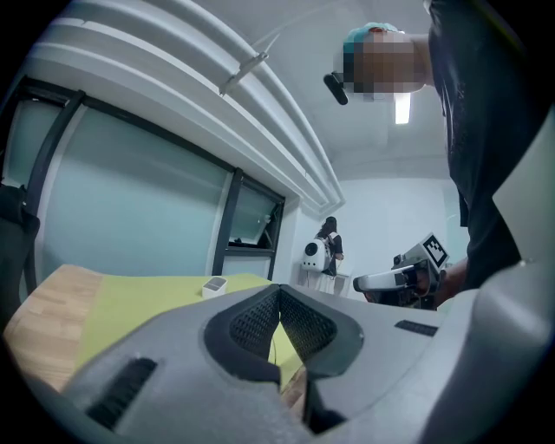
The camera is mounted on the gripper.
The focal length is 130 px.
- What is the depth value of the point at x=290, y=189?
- 1.73 meters.
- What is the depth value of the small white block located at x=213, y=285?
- 0.62 meters.
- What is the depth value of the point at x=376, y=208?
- 2.02 meters.
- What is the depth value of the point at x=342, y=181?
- 2.51 meters.
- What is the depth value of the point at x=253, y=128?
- 1.02 meters.
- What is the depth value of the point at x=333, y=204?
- 2.52 meters.
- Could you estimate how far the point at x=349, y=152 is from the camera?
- 2.53 meters.
